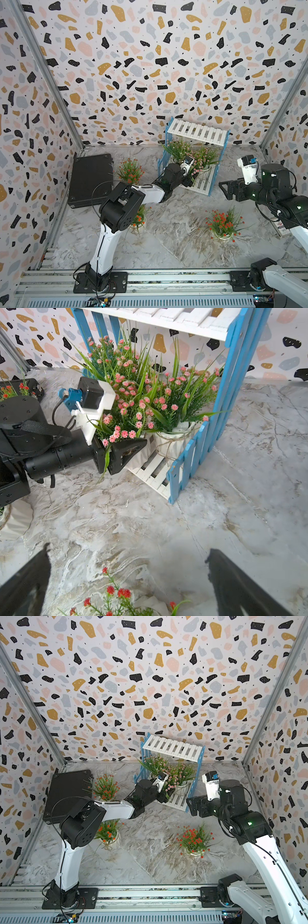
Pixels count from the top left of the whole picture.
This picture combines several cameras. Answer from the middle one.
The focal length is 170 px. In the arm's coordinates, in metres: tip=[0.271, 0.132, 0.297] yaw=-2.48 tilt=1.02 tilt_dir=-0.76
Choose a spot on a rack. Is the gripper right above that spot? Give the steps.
Rack: pixel (231, 374)
Going straight down, the gripper lands at: (164, 567)
Offset right in the picture: about 0.115 m
Offset up in the picture: about 0.195 m
Picture right, in the arm's axes = (cos(yaw), sin(yaw)) = (cos(-2.48), sin(-2.48)) = (-0.789, -0.614)
Picture up, in the arm's axes = (-sin(yaw), cos(yaw)) = (0.614, -0.789)
Move = offset right * picture right + offset up * picture up = 0.115 * (-0.789, -0.614) + 0.195 * (0.614, -0.789) = (0.029, -0.224) m
Target = tip + move = (0.271, 0.132) + (0.029, -0.224) = (0.300, -0.092) m
Length of the move = sqrt(0.029^2 + (-0.224)^2) = 0.226 m
Lined up (within 0.02 m)? 0.226 >= 0.02, so no
